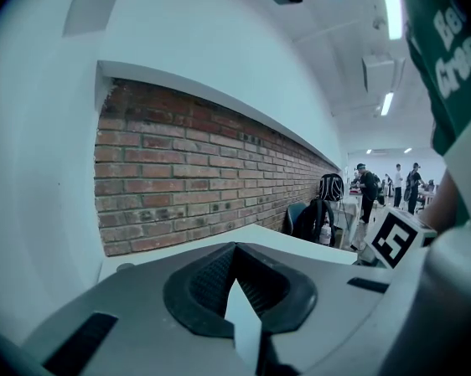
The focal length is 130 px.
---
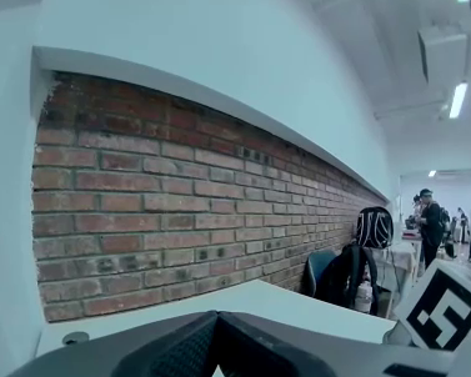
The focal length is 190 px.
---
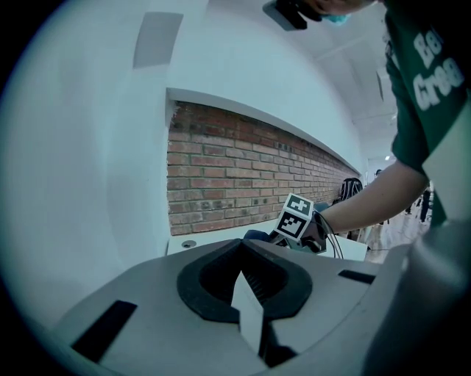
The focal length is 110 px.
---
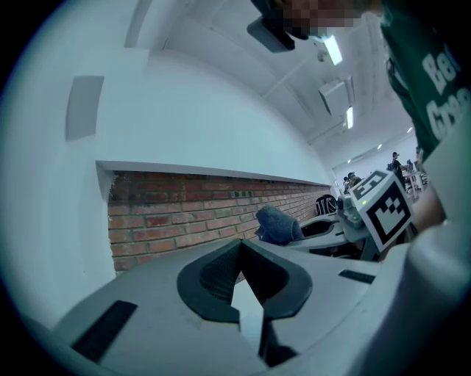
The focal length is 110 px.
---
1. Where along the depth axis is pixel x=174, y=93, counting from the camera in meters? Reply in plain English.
The camera is 0.450m from pixel x=174, y=93.
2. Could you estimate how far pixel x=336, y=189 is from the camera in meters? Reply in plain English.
About 2.935m.
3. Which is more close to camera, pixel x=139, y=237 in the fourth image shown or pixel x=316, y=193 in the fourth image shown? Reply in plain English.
Pixel x=139, y=237 in the fourth image shown is nearer.
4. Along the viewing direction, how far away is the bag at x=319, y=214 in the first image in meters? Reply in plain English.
About 0.922m from the camera.
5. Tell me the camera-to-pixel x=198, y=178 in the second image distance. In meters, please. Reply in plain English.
Roughly 0.663m.
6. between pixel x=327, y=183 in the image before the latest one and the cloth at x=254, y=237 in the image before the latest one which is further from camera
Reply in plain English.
Pixel x=327, y=183 in the image before the latest one, by depth.
